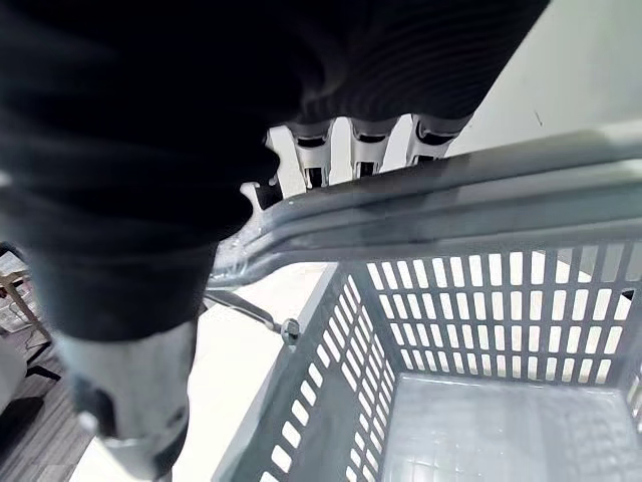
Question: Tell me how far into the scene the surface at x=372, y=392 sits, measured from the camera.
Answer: 31 cm

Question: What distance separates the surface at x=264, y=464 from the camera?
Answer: 17 cm

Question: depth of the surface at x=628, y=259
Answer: 22 cm

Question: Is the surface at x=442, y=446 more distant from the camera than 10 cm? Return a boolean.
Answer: true

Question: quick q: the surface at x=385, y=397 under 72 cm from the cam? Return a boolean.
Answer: true

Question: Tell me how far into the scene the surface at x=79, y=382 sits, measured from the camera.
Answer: 6 cm

